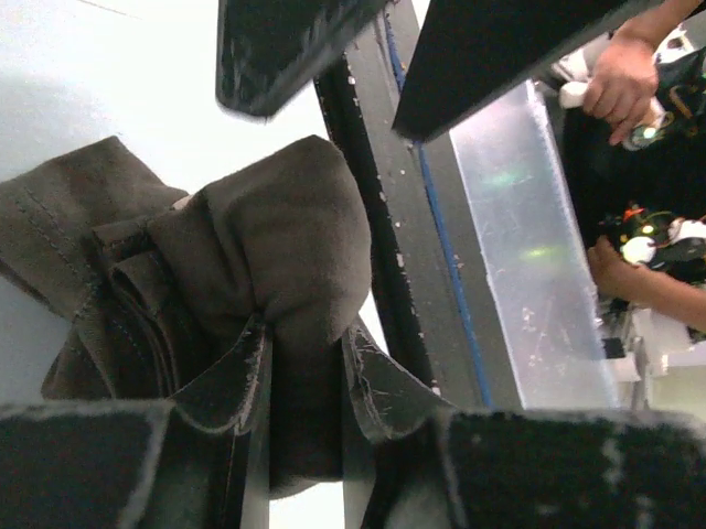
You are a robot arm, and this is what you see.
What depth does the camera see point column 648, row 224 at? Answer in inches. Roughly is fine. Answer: 30 in
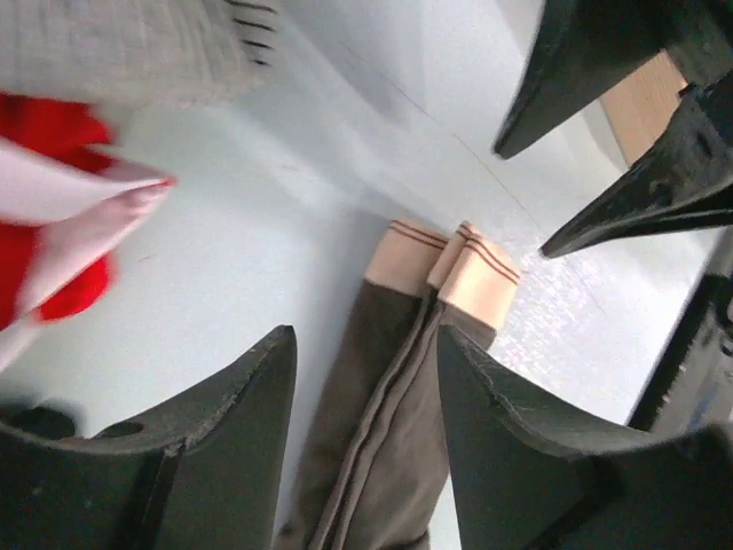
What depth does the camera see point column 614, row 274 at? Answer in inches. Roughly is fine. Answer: 14 in
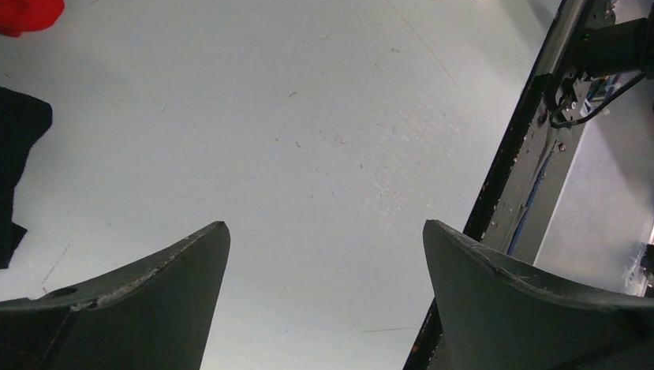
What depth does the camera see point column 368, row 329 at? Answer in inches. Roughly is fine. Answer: 12 in
